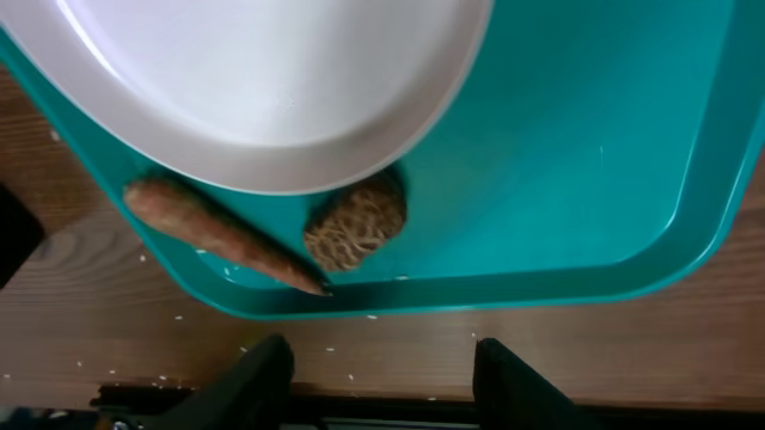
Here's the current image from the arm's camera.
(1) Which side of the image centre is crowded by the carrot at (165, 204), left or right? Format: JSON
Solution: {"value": "left"}
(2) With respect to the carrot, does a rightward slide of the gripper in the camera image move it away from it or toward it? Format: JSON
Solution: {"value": "away from it"}
